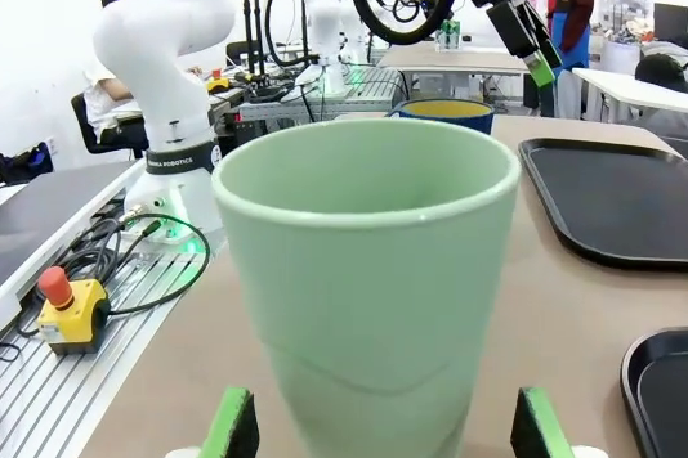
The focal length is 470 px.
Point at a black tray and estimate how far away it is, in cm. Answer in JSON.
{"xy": [633, 207], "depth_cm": 46.8}
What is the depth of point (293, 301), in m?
0.11
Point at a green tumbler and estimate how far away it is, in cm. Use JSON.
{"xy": [366, 224], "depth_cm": 9.4}
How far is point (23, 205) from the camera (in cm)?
78.2
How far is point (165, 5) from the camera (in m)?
0.54
